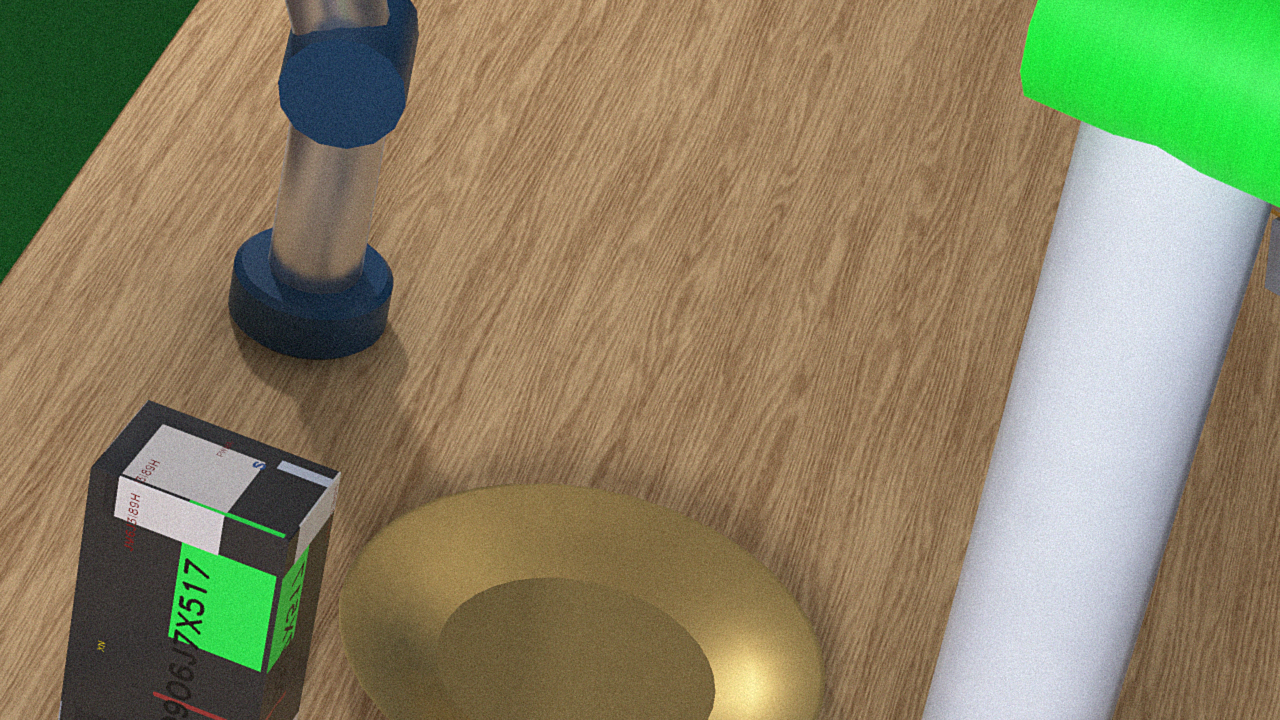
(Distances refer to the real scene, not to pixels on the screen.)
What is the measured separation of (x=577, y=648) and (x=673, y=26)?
643 millimetres

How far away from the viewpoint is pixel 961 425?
2263mm

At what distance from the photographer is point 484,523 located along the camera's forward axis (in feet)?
6.833

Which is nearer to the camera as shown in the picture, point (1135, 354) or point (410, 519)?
point (1135, 354)

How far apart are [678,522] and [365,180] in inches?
10.16

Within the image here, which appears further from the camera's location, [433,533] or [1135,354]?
[433,533]

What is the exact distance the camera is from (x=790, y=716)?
1.998 metres

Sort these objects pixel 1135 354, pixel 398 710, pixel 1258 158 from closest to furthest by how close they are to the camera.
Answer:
pixel 1258 158
pixel 1135 354
pixel 398 710

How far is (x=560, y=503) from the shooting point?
6.897ft

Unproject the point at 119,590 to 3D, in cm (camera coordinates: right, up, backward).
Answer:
(-24.6, -10.9, -185.3)

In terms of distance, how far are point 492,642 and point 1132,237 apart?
25.90 inches

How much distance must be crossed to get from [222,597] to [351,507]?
0.893ft

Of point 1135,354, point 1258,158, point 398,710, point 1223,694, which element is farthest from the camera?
point 1223,694

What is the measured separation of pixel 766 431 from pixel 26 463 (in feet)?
1.386

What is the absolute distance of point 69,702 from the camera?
1902mm

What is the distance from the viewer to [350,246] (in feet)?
7.147

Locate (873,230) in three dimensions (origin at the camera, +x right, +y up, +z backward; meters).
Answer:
(0.143, 0.080, -2.410)

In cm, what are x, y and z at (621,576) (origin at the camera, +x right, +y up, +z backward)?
(-1.0, -11.5, -208.5)

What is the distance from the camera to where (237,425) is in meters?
2.139

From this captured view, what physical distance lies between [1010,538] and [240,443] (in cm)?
44.2

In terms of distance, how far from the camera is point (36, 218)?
11.775 feet

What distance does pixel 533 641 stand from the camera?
2033 mm
